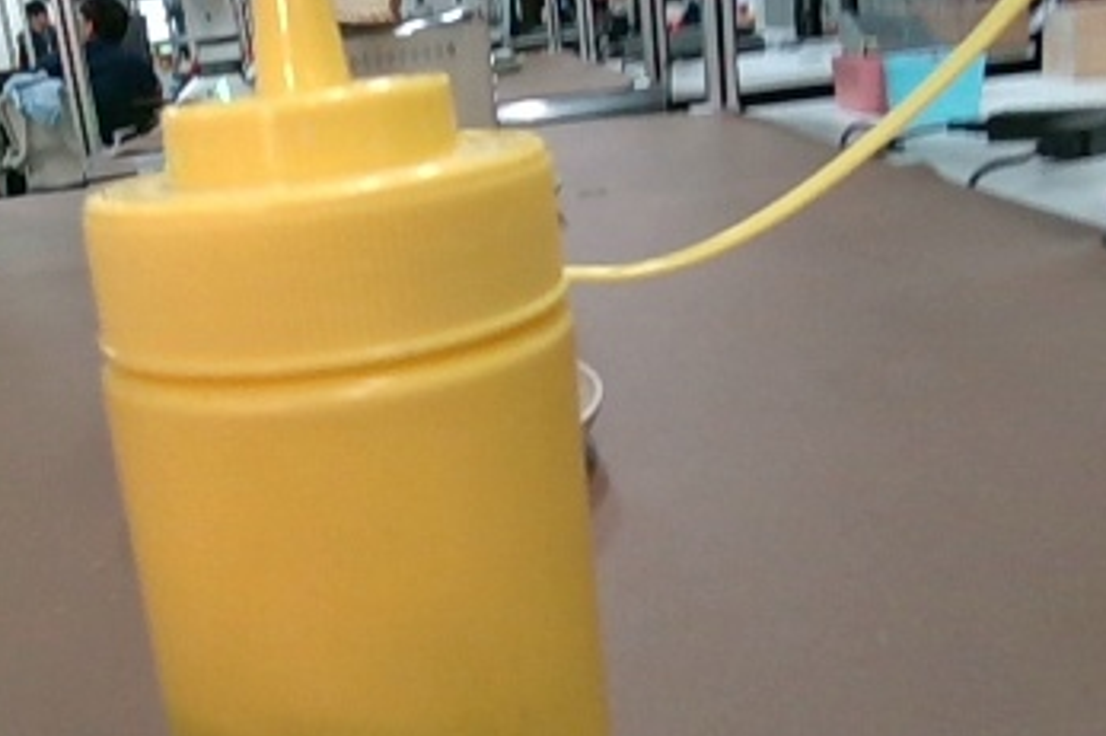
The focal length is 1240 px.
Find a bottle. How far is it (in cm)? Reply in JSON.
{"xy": [352, 575], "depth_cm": 14.0}
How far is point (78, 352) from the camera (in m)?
0.81
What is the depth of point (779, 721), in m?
0.31
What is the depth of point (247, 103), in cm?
13.7
